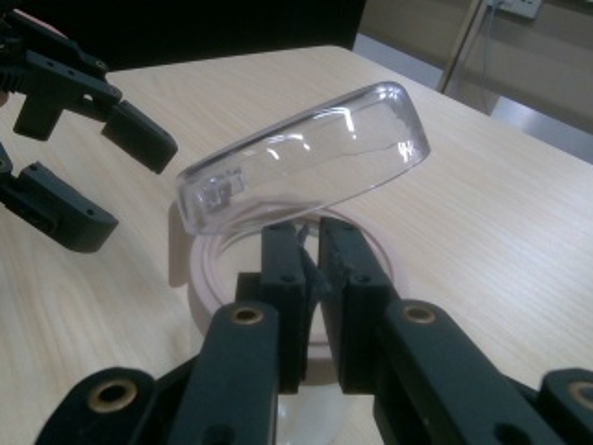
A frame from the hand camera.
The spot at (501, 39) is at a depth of 154.4 cm.
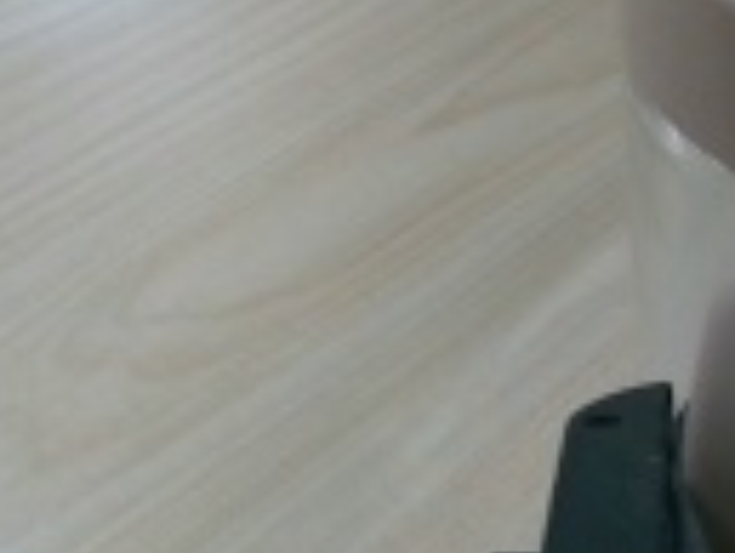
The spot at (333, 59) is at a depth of 28.6 cm.
